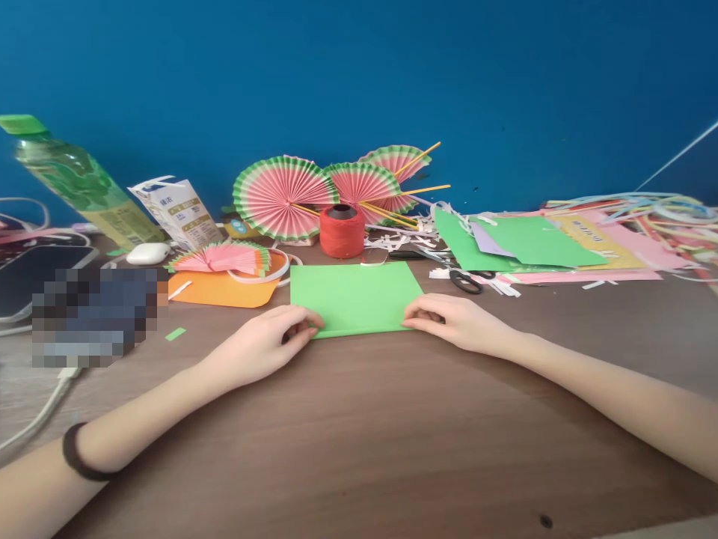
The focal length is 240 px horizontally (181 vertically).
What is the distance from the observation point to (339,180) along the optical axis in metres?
0.34

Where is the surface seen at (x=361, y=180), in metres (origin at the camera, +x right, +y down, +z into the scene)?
(0.003, -0.168, 0.342)

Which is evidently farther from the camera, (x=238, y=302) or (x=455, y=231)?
(x=455, y=231)

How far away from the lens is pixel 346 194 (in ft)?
1.18

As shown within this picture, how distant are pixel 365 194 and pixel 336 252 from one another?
125mm

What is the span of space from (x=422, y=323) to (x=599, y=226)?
1.484ft

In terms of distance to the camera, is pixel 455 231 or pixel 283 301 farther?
pixel 455 231

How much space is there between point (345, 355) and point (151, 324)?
24.3 cm

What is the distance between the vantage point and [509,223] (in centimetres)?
45.4

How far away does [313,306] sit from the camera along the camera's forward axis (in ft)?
0.96

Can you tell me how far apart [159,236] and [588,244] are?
706 mm

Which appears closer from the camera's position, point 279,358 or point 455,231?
point 279,358

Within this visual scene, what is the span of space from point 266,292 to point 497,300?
30.4 centimetres

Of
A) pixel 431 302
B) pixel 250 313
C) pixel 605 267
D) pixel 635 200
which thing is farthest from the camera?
pixel 635 200

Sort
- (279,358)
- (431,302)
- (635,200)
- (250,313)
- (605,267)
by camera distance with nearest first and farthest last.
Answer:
(279,358)
(431,302)
(250,313)
(605,267)
(635,200)

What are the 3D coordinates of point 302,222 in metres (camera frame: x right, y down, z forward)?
(-0.086, -0.095, 0.366)

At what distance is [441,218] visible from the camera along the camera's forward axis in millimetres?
430

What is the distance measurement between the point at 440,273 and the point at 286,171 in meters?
0.28

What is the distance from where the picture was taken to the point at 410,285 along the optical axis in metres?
0.33

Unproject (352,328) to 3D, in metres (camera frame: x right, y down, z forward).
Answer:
(-0.008, 0.090, 0.270)

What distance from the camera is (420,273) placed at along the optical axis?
357mm

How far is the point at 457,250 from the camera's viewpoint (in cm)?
37.4

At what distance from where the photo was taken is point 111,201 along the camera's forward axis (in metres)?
0.31
